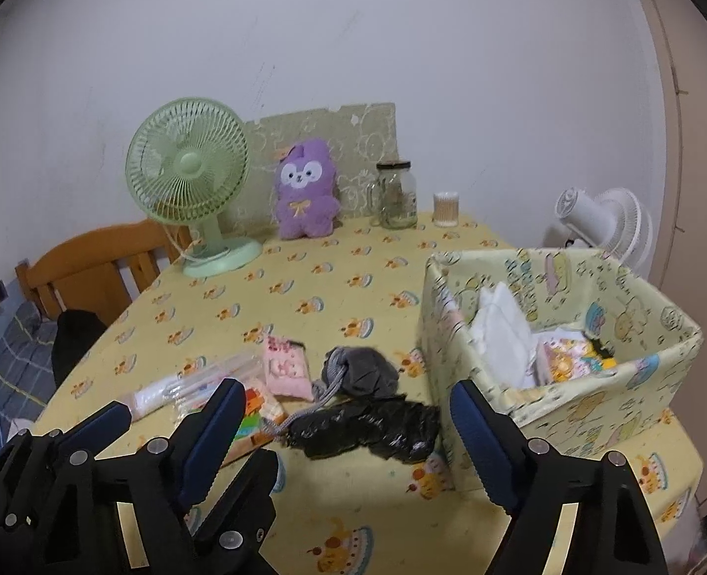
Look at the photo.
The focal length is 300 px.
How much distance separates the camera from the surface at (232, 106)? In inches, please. 23.2 in
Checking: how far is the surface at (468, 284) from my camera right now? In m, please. 0.244 m
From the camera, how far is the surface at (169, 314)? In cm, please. 40.7 cm
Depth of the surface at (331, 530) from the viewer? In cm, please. 14.2 cm
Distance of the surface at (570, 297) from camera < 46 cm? yes
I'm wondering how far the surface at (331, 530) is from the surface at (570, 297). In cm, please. 28.6 cm
